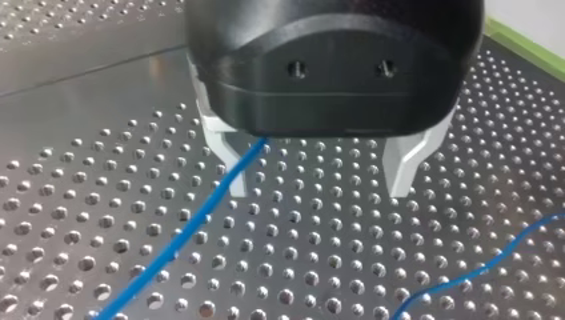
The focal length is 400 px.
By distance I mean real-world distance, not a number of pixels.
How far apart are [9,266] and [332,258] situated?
7.20 inches

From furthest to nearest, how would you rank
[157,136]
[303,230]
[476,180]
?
1. [476,180]
2. [157,136]
3. [303,230]

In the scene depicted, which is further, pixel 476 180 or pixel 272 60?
pixel 476 180

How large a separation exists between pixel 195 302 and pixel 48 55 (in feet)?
0.806

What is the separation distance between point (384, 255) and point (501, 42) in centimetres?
35.5

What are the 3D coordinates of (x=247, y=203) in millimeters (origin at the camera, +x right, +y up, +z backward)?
(-27, -21, -271)

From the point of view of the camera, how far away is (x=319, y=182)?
0.293 meters

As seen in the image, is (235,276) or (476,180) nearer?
(235,276)

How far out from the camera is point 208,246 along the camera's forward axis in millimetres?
247

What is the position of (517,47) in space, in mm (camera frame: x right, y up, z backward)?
(271, 147, -477)

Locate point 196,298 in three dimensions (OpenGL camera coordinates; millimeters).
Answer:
(-50, -70, -225)

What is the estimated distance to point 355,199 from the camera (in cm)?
28.9

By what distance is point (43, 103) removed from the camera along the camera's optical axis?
29.7 centimetres

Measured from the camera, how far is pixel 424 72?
7.8cm

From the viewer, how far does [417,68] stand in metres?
0.077

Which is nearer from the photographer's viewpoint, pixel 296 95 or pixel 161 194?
pixel 296 95

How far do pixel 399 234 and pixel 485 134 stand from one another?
0.495 ft

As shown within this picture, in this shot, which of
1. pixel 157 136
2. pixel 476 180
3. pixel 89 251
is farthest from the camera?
pixel 476 180

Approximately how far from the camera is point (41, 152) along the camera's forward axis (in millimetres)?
270

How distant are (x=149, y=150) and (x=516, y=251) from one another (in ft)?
0.875

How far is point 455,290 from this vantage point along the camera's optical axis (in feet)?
0.840

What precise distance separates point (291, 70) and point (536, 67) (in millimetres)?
478

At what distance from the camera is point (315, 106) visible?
8.5 centimetres
